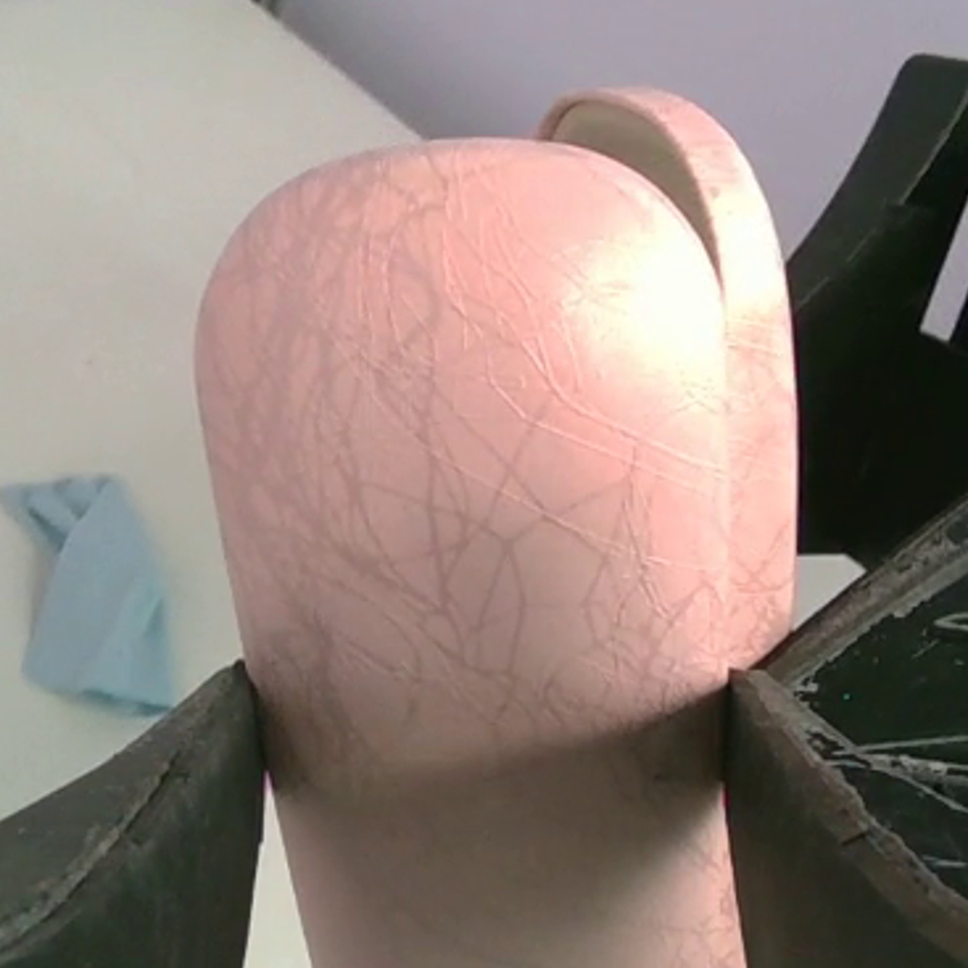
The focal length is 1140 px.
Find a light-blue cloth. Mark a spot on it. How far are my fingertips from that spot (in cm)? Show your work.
Where the fingertips would meet: at (496, 698), depth ≈ 14.9 cm
Light-blue cloth: at (96, 655), depth ≈ 47.7 cm
Forward = object depth - fingertip depth = 47.7 - 14.9 = 32.8 cm
Right of the fingertips ≈ -17.3 cm
Down from the fingertips ≈ 2.0 cm
Total distance = √(forward² + right² + down²) = √(32.8² + (-17.3)² + 2.0²) = 37.1 cm
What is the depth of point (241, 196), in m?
0.721
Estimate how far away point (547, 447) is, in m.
0.120
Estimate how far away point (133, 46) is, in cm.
77.7
